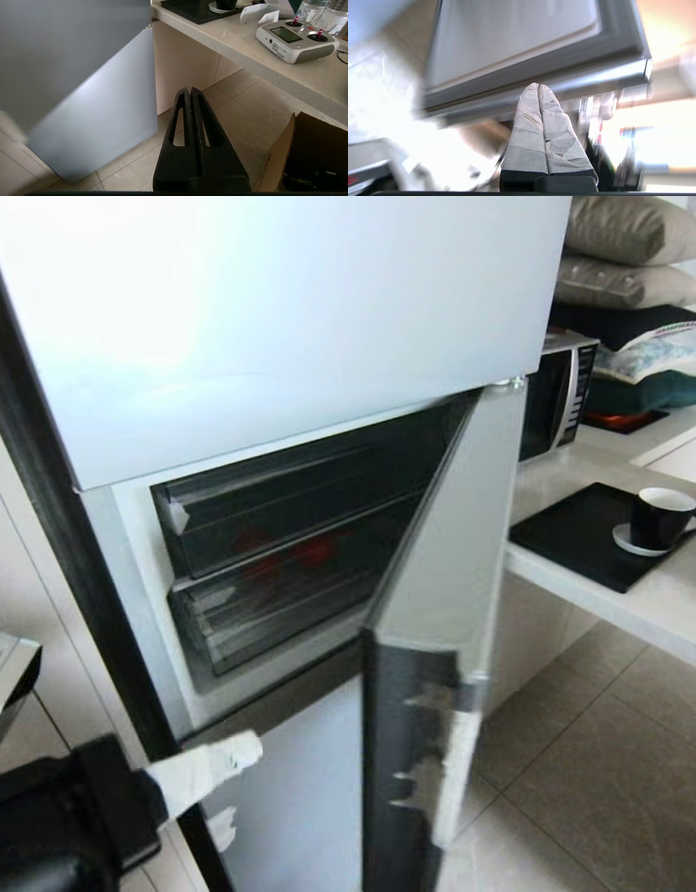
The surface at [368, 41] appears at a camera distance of 70 cm.
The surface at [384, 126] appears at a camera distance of 80 cm.
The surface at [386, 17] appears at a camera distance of 62 cm.
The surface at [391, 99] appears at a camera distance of 83 cm.
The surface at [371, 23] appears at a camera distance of 58 cm.
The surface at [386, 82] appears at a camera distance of 82 cm.
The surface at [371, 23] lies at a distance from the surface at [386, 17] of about 5 cm.
